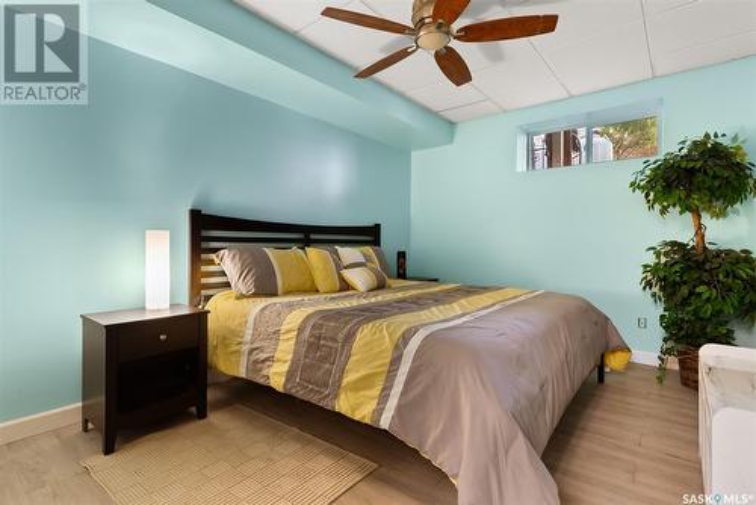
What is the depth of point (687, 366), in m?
2.813
